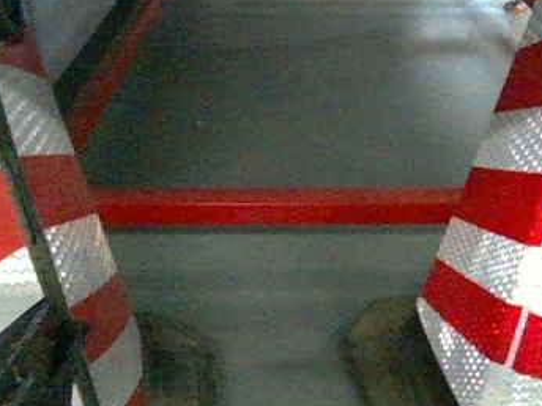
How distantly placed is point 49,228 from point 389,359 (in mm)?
488

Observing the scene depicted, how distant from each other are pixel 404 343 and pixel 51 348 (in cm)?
76.4

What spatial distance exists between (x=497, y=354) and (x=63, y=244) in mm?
397

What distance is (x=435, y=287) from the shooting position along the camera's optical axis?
72.4cm

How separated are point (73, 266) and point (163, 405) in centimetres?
26.6

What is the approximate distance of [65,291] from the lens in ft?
1.588

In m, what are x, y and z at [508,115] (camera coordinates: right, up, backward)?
(0.218, 0.081, -0.579)

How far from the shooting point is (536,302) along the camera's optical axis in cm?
55.8

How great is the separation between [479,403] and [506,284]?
0.426ft

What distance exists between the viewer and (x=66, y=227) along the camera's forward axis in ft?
1.655

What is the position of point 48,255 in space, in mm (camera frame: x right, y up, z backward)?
(-161, -38, -465)

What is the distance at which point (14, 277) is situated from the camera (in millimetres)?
458

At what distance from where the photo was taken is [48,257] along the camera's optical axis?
465mm

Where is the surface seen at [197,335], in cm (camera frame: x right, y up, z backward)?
(-9.1, -16.5, -80.1)

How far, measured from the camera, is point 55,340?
0.100 meters

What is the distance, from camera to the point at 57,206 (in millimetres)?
491

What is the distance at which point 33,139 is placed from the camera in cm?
46.2
